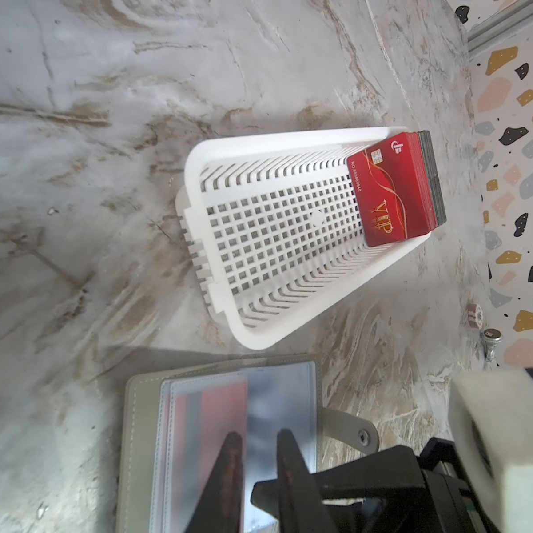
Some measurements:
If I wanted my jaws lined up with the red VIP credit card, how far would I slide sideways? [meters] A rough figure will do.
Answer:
Right by 0.12 m
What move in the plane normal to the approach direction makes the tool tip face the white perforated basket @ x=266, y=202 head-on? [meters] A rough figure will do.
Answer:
Right by 0.00 m, up by 0.03 m
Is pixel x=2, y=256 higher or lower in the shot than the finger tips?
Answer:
Higher
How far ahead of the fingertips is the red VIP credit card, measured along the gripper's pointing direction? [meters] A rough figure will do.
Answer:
0.22 m
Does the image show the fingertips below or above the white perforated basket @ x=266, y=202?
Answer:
Below
